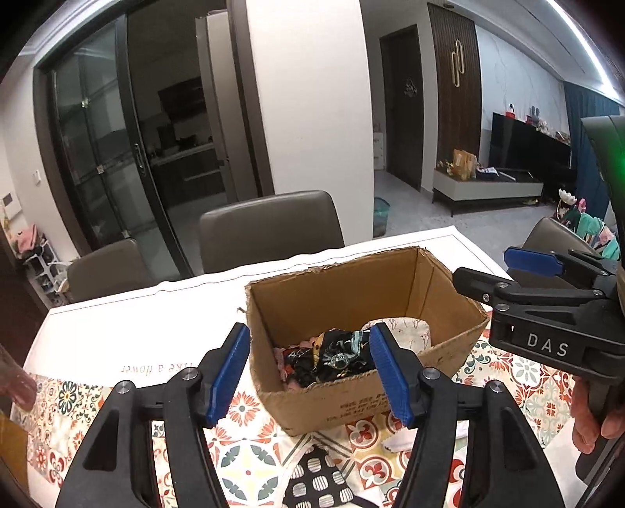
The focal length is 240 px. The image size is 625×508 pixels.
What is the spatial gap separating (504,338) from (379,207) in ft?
6.008

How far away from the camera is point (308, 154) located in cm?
119.6

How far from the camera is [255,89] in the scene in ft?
3.058

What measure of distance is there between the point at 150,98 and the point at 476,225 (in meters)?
4.266

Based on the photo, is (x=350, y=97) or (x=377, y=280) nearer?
(x=377, y=280)

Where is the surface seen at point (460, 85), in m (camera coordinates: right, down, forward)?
(1.533, -1.837, 1.552)

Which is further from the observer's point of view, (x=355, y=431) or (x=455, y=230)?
(x=455, y=230)

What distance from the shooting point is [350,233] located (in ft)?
5.090

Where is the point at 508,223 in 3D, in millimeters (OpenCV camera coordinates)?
(2170, -459, 1924)

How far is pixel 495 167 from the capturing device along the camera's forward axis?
2.048m

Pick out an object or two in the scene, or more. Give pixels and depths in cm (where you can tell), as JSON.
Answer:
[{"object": "open cardboard box", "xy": [363, 340]}, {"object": "patterned tablecloth", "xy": [250, 461], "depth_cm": 22.7}, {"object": "dark patterned cloth", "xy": [332, 360]}]

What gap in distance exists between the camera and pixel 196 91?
90.33 inches

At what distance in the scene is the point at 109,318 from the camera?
1.483 ft

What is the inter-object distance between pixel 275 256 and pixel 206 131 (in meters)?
3.120

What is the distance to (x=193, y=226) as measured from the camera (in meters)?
2.420

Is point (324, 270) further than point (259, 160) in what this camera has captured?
No

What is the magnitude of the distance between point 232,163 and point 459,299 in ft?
4.775

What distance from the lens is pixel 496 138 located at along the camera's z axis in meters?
1.835
